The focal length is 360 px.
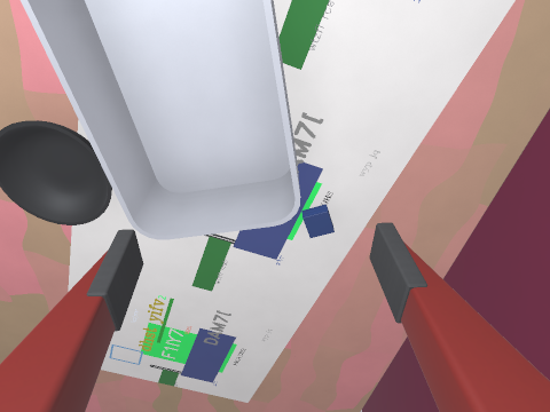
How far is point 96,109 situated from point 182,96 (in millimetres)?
61

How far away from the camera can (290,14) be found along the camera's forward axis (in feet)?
0.751

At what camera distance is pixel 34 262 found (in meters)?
0.354

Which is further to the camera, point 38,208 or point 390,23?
point 38,208

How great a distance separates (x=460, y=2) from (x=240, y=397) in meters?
0.502

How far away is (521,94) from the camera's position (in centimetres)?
25.9

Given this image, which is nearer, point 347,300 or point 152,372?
point 347,300

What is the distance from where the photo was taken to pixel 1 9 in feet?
0.741

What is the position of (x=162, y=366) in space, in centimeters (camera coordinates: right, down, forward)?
(-14.6, 20.9, 45.5)

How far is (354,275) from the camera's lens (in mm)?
359

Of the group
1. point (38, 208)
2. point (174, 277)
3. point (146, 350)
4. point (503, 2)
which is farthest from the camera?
point (146, 350)

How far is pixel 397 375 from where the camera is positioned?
0.953 meters

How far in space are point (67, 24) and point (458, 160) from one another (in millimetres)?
287

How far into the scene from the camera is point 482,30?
235 millimetres

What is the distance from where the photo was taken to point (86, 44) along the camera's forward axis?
216mm

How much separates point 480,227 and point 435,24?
0.589 meters

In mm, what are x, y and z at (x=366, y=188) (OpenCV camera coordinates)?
(76, -15, 302)
